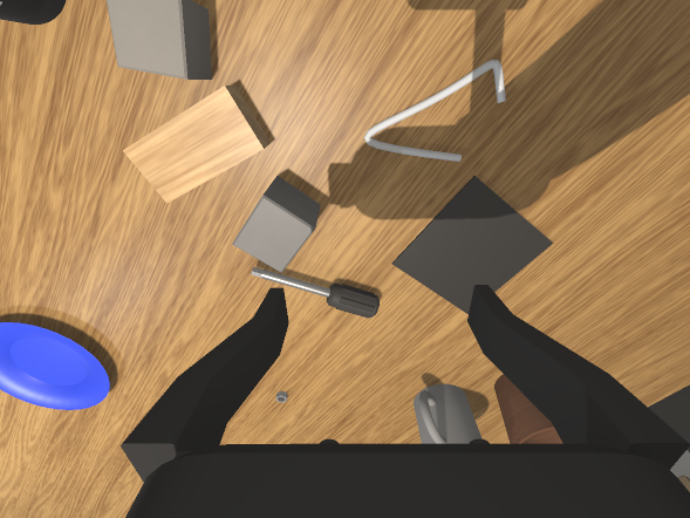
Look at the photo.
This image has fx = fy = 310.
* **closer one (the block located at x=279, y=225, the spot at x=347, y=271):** The block located at x=279, y=225.
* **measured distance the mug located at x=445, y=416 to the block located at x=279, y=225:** 29.1 cm.
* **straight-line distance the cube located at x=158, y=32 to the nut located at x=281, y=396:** 37.3 cm.
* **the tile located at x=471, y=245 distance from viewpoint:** 28.5 cm.
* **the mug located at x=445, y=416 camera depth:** 35.2 cm.
